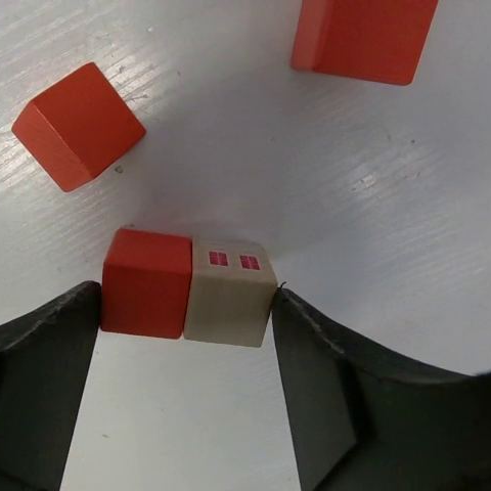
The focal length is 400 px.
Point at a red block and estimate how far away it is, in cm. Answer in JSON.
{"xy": [367, 40], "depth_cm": 10.7}
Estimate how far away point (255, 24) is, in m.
0.130
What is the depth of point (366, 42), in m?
0.107
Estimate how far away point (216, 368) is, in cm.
19.1
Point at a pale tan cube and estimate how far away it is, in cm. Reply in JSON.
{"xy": [233, 276], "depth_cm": 13.7}
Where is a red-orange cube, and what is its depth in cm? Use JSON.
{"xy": [146, 268], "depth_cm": 13.6}
